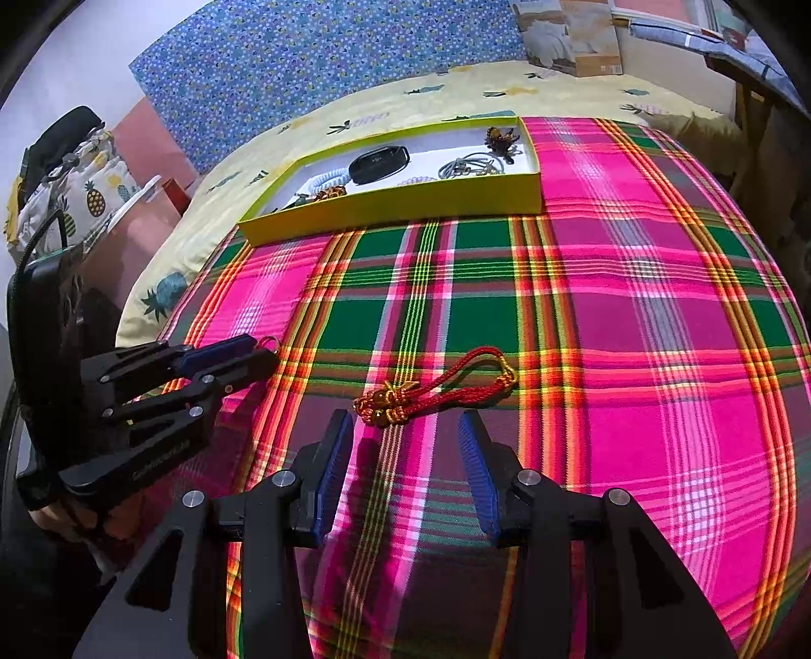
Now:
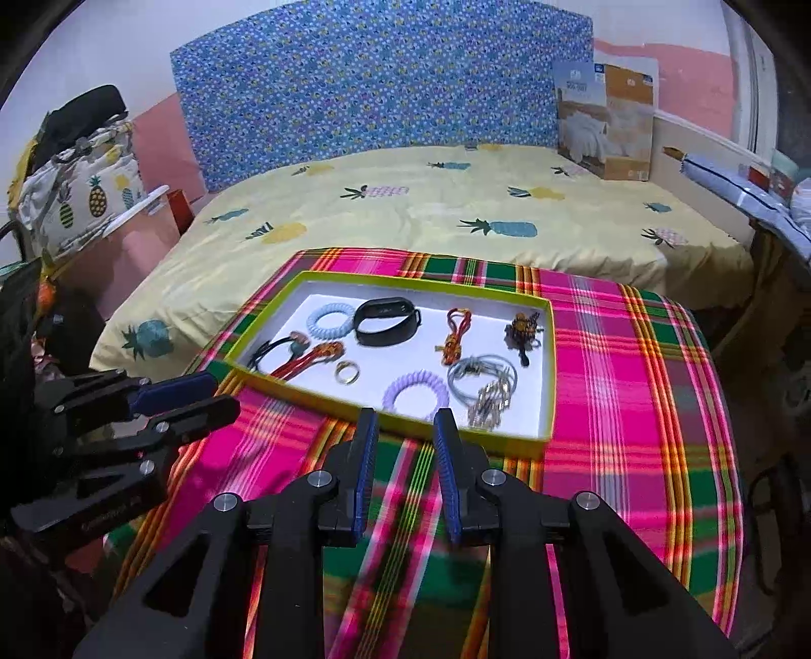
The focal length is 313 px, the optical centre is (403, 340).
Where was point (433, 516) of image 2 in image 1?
[447, 266]
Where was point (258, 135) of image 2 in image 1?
[235, 110]
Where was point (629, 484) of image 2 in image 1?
[644, 227]
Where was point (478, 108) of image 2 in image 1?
[440, 36]
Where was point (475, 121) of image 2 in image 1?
[441, 49]
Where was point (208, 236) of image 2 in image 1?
[209, 199]
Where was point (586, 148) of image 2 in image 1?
[553, 52]
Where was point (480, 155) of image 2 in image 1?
[452, 76]
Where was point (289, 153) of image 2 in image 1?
[268, 117]
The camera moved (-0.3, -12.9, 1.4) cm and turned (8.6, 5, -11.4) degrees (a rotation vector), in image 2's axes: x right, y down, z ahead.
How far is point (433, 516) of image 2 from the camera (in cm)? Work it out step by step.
Match in image 1: (447, 266)
Lens distortion: too large to triangulate
Estimated depth ~ 18.2 cm
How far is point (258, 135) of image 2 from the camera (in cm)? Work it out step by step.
Match in image 1: (235, 110)
Lens distortion: too large to triangulate
Estimated depth ~ 105.2 cm
